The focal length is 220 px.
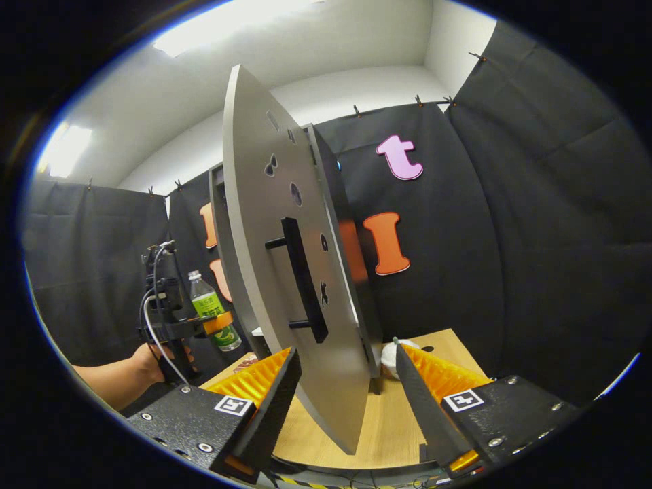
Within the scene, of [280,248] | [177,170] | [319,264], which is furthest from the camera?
[177,170]

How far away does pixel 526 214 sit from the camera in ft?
1.705

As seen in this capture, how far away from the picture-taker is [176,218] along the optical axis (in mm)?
1122

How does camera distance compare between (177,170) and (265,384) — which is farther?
(177,170)

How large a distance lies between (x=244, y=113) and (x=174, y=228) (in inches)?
49.77

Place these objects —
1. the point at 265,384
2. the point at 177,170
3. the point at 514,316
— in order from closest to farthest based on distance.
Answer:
the point at 265,384 < the point at 514,316 < the point at 177,170

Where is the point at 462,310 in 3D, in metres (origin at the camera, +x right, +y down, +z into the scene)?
(0.511, 0.280, 0.669)

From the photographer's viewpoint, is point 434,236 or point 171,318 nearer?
point 171,318

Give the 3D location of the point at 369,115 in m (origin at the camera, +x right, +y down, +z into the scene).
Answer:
(0.178, -0.645, 0.784)

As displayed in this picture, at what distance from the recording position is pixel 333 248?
414mm

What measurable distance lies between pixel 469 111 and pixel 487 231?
0.620 m

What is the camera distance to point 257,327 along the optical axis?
1.852ft

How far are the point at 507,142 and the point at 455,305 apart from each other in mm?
742

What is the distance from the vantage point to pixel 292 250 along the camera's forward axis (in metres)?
0.176

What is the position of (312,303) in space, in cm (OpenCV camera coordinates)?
(-1.2, 5.6, 17.8)

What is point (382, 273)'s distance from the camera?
0.751m

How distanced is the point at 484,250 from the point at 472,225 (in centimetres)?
12.1

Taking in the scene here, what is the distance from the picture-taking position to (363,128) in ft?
2.586

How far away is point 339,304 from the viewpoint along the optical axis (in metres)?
0.344

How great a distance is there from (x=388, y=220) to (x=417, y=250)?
159 mm

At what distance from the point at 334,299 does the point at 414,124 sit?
872mm

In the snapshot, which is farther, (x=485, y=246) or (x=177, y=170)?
(x=177, y=170)

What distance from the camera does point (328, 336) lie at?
25.7 cm
